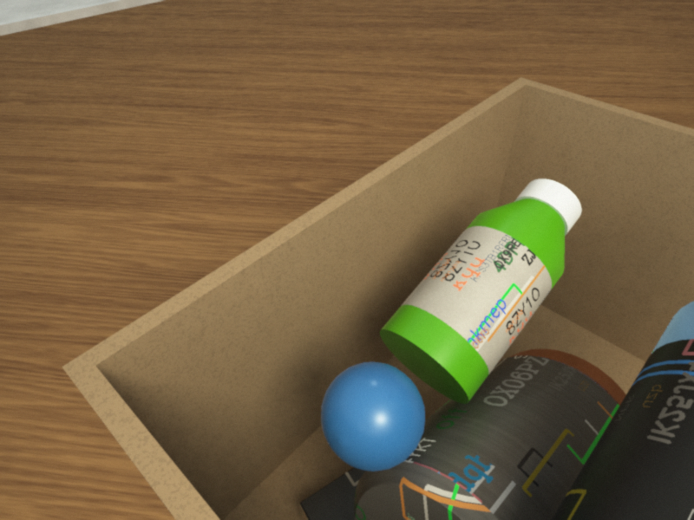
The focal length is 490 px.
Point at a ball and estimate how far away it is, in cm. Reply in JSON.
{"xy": [372, 416], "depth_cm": 16.8}
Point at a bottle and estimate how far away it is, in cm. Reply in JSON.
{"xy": [484, 290], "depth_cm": 20.6}
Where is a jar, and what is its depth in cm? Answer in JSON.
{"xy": [500, 445], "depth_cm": 18.6}
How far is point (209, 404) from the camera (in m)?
0.22
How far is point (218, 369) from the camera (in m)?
0.21
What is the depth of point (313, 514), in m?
0.26
